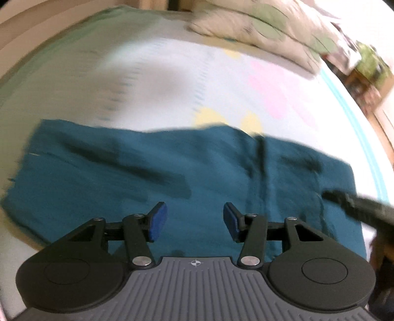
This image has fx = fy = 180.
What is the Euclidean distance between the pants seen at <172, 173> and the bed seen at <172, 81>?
20.5 centimetres

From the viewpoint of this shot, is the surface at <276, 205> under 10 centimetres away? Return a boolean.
False

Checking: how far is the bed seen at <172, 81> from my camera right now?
33.4 centimetres

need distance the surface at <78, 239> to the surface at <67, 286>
3.5 centimetres

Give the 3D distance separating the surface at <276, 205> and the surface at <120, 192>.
20.6 centimetres

